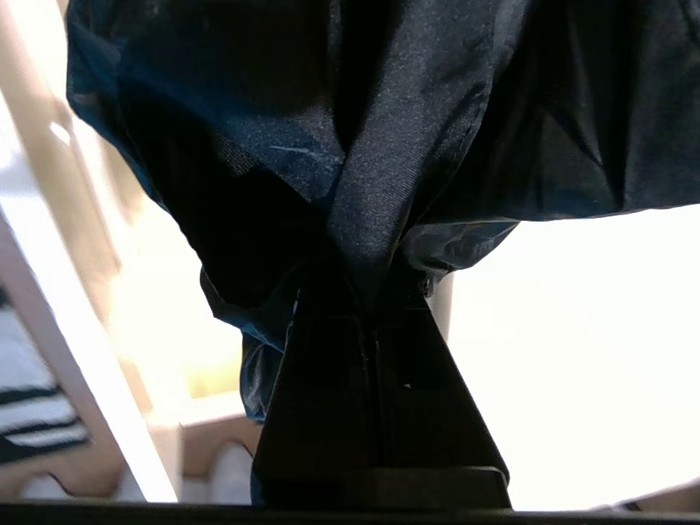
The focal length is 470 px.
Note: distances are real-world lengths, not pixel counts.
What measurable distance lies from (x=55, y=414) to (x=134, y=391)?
628 millimetres

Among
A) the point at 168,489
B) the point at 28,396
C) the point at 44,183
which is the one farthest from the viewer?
the point at 28,396

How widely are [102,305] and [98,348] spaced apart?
0.074 ft

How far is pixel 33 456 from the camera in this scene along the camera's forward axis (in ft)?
2.482

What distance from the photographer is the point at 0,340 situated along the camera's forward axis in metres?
0.637

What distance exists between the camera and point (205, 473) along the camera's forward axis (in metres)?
0.904

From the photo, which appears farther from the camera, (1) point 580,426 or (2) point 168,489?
(1) point 580,426

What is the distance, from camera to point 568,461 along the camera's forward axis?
40.7cm

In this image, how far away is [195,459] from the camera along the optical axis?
2.975 ft

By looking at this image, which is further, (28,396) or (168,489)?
(28,396)

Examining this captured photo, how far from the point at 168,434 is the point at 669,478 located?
452mm

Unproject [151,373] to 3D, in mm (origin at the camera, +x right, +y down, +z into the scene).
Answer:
(-124, 69, 282)

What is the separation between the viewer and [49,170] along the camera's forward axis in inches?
7.43

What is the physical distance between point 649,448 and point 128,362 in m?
0.432

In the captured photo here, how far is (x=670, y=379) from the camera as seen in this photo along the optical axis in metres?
0.381

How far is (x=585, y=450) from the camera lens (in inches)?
15.96

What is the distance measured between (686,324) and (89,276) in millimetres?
389

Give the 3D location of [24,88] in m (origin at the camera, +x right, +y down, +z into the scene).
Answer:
(-0.131, -0.070, 0.176)

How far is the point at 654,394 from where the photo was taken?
1.273 feet

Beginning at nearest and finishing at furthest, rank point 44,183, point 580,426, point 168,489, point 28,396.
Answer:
point 44,183
point 168,489
point 580,426
point 28,396

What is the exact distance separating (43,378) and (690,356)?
2.652 ft

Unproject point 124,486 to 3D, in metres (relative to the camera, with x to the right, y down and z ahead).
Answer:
(-0.423, 0.420, 0.836)

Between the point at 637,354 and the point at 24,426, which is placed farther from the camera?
the point at 24,426
